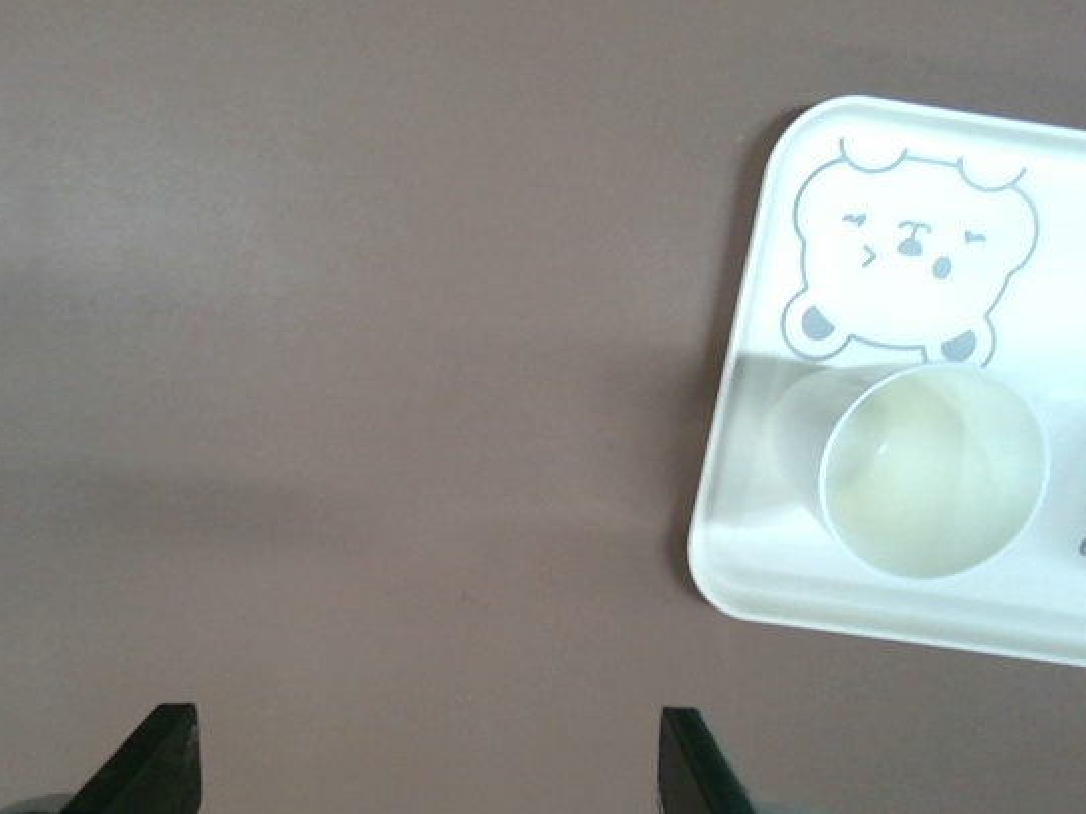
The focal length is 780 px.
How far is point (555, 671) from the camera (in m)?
0.367
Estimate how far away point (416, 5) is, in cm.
31.0
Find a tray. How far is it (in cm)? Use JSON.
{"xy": [1036, 613], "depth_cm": 35.6}
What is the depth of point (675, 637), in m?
0.362
